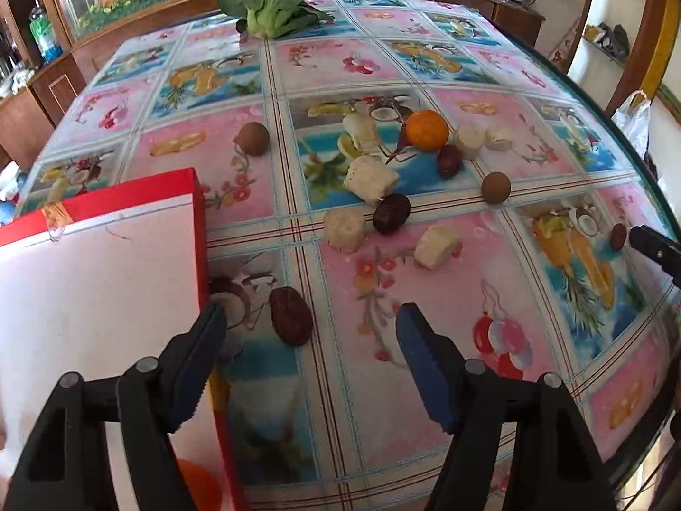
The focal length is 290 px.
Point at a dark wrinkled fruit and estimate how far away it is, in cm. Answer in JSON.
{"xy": [289, 311], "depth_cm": 13.1}
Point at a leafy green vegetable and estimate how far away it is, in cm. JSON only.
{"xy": [274, 9], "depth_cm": 30.3}
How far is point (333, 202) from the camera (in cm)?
18.1
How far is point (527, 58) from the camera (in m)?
0.341
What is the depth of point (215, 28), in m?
0.393
